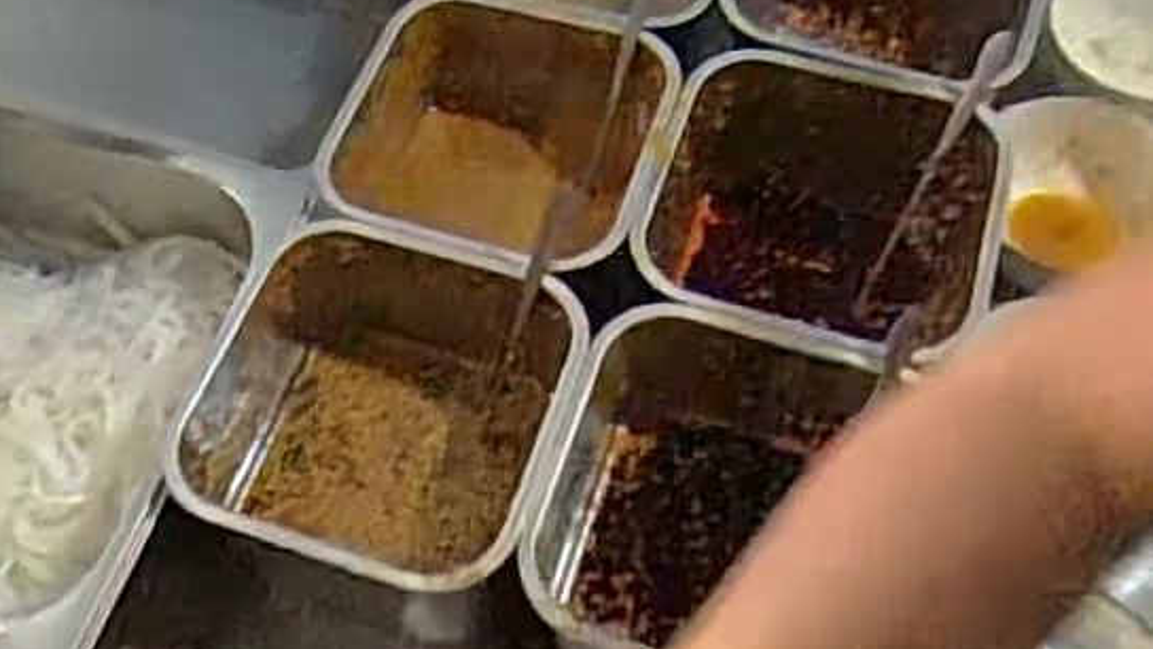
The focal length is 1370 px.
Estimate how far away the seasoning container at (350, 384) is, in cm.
62.8
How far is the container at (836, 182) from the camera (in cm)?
68.8
